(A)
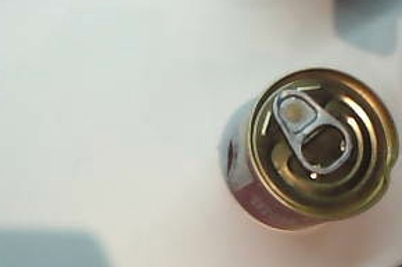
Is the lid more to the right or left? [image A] Right.
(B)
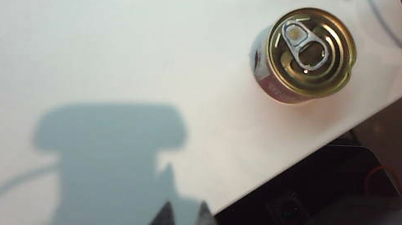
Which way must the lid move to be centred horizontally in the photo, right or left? Left.
